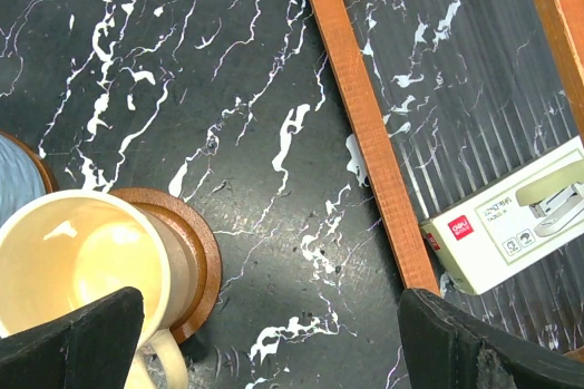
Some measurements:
Input: Scanning sideways across the image, starting from which edge, left or right, would the small box located at [522, 216] turn up sooner?
Output: right
Input: If this photo were placed immediately to the right of another photo, would the small box located at [522, 216] be closer to the join than to this photo's outer edge?
Output: no
